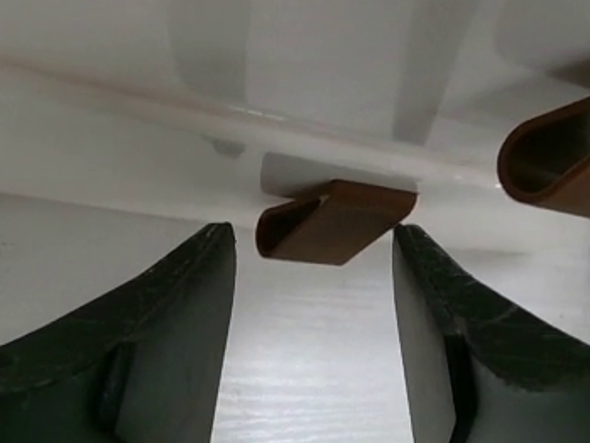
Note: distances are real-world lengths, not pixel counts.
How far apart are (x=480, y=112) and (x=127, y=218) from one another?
10.9 cm

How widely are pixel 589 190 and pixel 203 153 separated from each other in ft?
0.207

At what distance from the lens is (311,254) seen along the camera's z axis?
0.151 metres

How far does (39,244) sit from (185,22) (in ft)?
0.357

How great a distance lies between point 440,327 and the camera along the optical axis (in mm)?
86

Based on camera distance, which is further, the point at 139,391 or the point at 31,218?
the point at 31,218

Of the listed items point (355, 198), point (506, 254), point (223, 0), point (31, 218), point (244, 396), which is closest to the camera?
point (223, 0)

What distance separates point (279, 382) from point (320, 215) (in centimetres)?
7.4

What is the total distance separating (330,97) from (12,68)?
0.041m

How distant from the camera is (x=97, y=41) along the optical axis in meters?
0.075

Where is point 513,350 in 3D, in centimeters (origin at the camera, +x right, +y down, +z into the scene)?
(2.5, 1.5, 7.6)

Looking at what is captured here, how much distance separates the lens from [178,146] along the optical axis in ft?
0.368

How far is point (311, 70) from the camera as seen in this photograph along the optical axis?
80mm

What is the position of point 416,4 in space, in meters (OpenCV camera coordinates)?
(0.012, -0.022, 0.064)

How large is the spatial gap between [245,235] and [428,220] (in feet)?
0.174

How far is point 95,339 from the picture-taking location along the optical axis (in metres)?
0.086

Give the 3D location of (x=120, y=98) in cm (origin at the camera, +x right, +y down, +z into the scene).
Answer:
(-2.4, -1.7, 9.2)

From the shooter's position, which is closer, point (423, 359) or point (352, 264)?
point (423, 359)

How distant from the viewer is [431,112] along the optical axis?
93 mm

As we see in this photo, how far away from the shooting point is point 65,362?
3.04 inches

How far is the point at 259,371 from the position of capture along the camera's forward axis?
0.614 ft

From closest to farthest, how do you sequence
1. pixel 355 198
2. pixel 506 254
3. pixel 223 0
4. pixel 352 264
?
pixel 223 0 → pixel 355 198 → pixel 352 264 → pixel 506 254

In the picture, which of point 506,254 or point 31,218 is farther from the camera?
point 506,254
